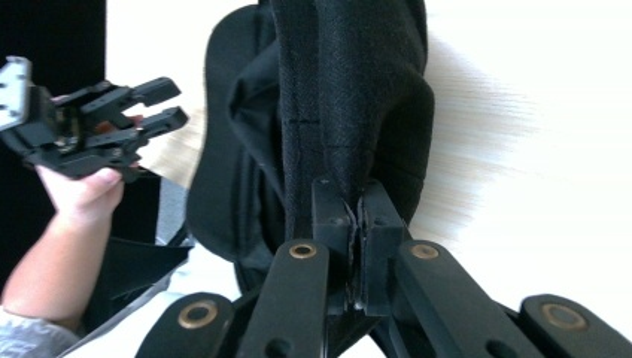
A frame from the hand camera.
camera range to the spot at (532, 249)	19.1 centimeters
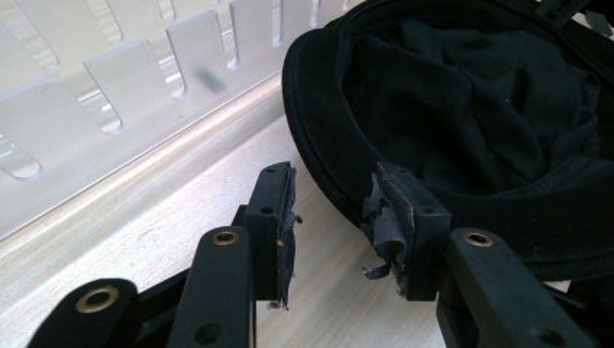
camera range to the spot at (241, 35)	18.1 centimeters
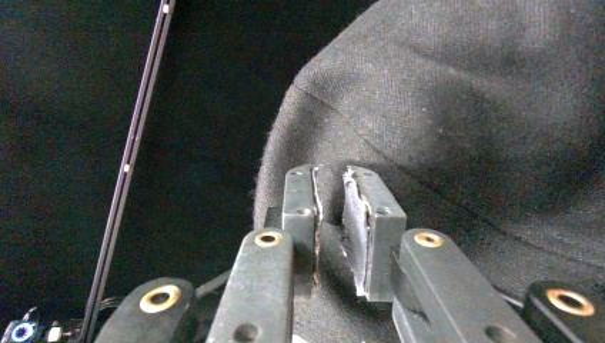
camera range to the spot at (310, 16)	116.5 centimeters
